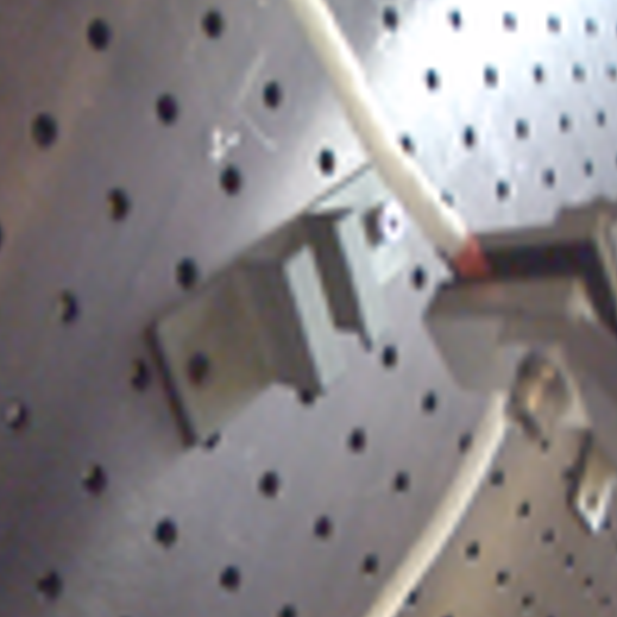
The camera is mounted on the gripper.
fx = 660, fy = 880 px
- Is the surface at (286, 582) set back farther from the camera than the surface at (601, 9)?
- No
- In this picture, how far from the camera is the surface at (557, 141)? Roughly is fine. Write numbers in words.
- Eleven inches
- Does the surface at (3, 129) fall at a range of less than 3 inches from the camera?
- No
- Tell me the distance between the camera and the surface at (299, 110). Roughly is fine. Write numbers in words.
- Eight inches
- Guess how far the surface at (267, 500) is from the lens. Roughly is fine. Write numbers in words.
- Eight inches
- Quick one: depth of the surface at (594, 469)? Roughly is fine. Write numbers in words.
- Twelve inches
